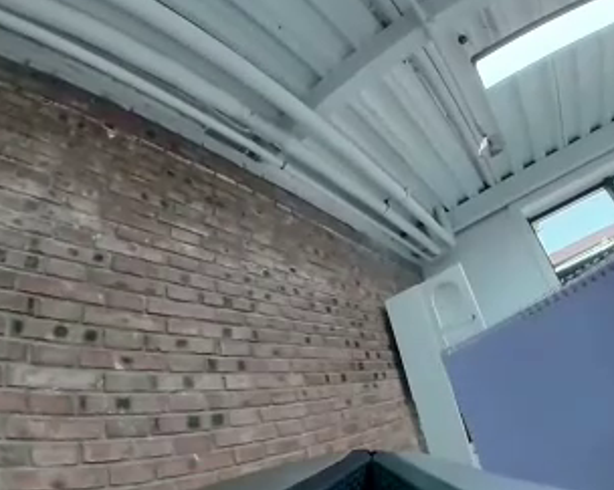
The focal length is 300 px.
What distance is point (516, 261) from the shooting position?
7.426 feet

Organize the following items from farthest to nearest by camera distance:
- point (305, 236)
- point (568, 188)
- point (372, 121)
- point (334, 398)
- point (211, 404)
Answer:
point (568, 188) > point (372, 121) > point (305, 236) > point (334, 398) > point (211, 404)

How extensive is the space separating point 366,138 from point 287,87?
62.2 centimetres

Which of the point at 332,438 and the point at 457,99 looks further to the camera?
the point at 457,99

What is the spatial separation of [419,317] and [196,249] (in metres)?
1.224

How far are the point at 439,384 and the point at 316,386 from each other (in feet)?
2.426

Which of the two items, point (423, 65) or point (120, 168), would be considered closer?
point (120, 168)

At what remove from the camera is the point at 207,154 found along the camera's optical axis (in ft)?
4.851

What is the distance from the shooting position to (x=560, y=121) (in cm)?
190.6

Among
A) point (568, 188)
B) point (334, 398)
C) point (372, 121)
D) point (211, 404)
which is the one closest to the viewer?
point (211, 404)

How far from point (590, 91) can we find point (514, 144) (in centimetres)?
75.9

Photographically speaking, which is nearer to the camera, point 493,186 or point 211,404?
point 211,404

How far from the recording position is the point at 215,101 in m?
1.268

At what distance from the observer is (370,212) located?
6.994 ft

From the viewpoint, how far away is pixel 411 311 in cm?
169.0

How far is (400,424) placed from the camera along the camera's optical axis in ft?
4.623

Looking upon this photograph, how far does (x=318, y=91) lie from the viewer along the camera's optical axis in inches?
63.61

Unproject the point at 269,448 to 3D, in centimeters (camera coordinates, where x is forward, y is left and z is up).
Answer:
(88.7, 15.2, -66.4)

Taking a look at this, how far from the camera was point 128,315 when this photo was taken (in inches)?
33.39

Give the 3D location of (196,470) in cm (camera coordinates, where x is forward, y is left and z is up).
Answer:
(70.8, 33.8, -60.3)

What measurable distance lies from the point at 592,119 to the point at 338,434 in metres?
3.102

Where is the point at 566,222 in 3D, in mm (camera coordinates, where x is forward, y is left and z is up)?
(2269, -2418, 317)

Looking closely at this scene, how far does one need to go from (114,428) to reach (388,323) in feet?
5.270
